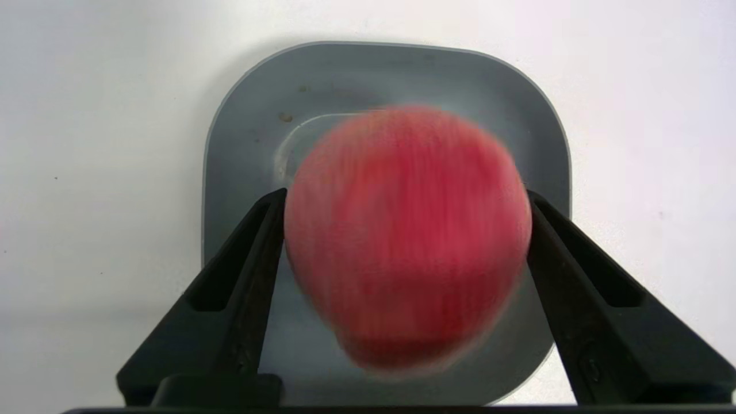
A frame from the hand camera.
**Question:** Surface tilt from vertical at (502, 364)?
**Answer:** 48°.

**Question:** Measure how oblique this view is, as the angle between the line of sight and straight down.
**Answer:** 6°.

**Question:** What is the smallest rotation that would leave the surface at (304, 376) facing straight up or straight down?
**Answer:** 4°.

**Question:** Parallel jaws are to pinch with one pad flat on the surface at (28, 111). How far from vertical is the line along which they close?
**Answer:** 0°.

